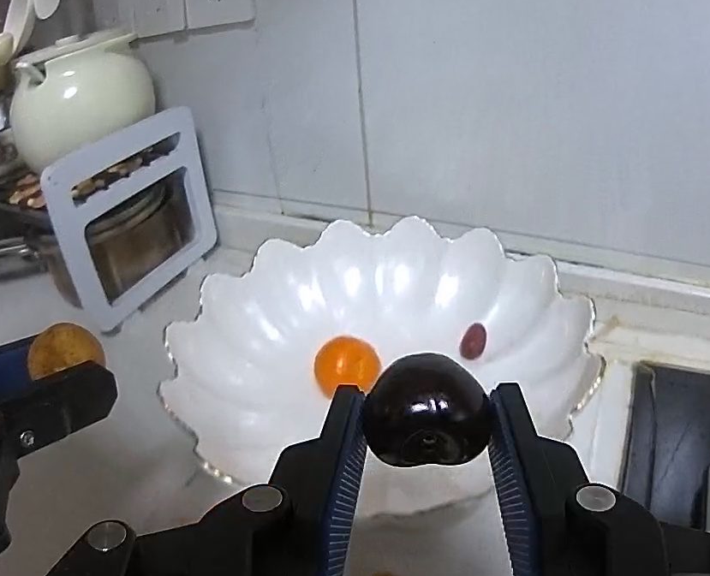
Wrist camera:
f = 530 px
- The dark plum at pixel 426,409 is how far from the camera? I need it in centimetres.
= 11
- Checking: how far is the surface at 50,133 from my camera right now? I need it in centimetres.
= 42
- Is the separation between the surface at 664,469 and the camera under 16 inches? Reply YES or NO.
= YES
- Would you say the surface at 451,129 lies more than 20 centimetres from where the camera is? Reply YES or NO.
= YES
